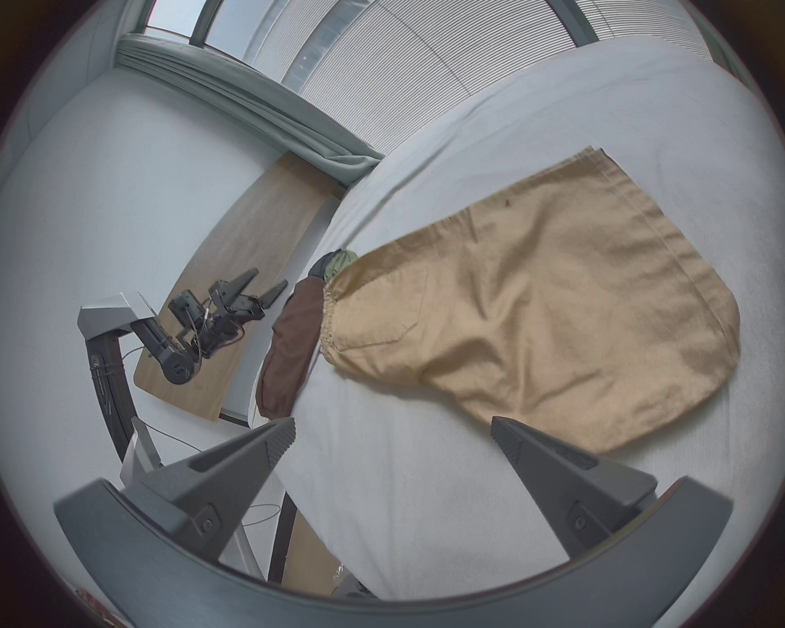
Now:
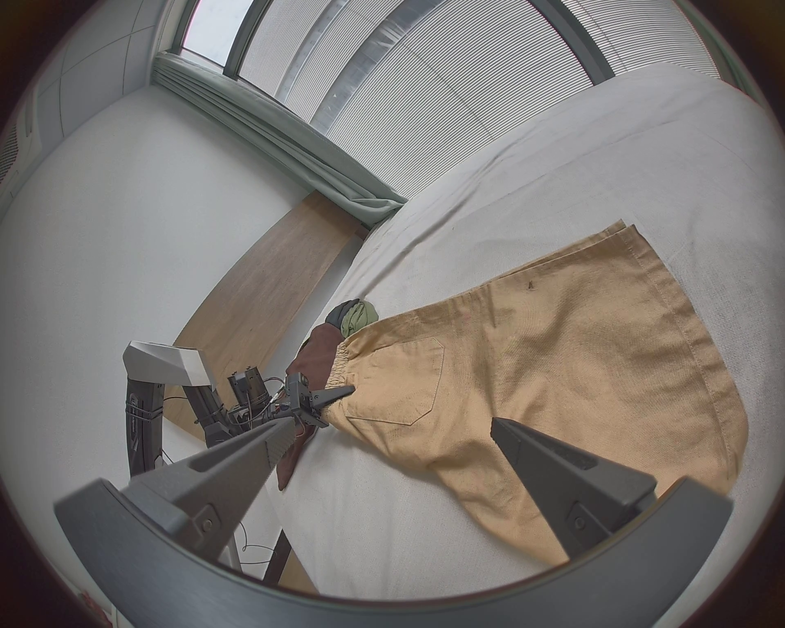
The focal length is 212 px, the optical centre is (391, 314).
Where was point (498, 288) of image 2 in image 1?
[477, 210]
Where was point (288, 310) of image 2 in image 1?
[268, 273]
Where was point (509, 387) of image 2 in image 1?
[494, 288]
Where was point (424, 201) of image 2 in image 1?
[402, 154]
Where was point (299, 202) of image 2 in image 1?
[273, 164]
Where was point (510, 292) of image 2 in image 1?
[489, 211]
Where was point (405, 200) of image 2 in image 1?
[382, 156]
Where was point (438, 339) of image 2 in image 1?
[422, 263]
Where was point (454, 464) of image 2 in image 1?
[447, 368]
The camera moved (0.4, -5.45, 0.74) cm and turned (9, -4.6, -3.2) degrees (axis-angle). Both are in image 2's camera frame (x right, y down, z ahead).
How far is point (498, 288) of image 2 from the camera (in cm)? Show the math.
Match in image 1: (477, 210)
Lens distortion: too large to triangulate
Estimated depth ≈ 23.7 cm
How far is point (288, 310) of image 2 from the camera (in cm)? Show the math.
Match in image 1: (268, 273)
Lens distortion: too large to triangulate
Estimated depth ≈ 95.4 cm
